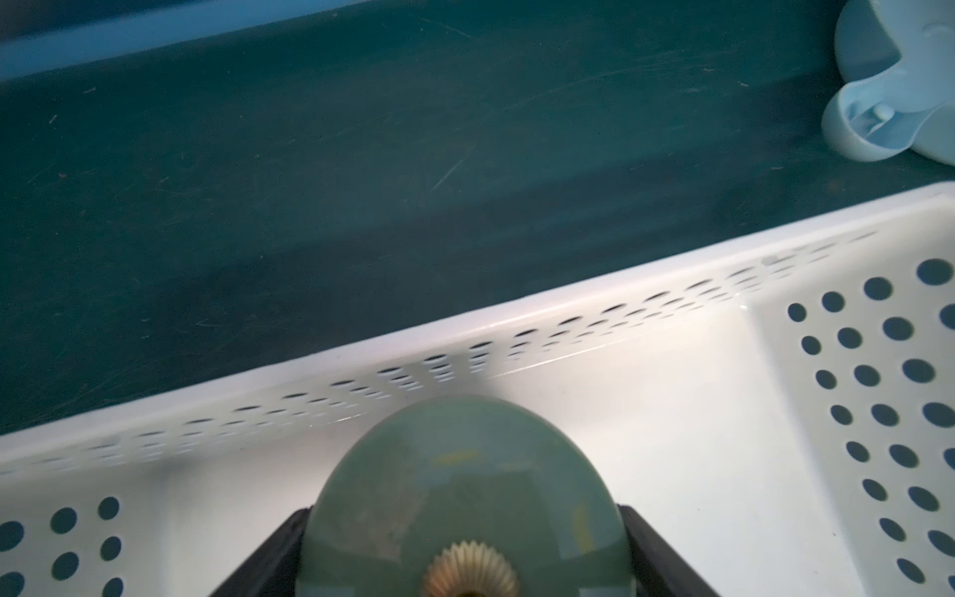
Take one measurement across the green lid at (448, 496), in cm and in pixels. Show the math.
Real size ≈ 6.5 cm
Endpoints: (319, 496), (611, 496)
Apparent size = 611 − 319 = 292 px
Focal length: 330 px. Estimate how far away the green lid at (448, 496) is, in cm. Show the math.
Depth = focal length × real size ÷ apparent size = 330 × 6.5 ÷ 292 = 7.3 cm
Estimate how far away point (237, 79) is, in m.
0.21
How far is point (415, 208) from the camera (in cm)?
18.7
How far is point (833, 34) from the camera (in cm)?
20.6
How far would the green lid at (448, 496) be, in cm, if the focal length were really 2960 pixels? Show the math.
Depth = focal length × real size ÷ apparent size = 2960 × 6.5 ÷ 292 = 65.9 cm
